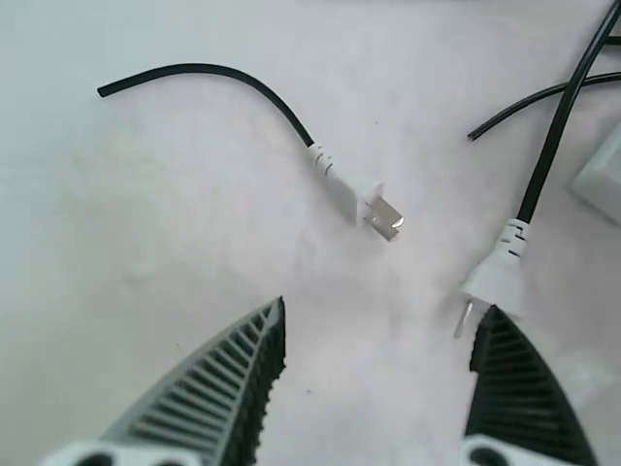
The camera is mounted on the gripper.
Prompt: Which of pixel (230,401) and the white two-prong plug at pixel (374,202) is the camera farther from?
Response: the white two-prong plug at pixel (374,202)

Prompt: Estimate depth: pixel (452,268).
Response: 175 millimeters

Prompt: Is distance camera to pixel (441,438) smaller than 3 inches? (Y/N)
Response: N

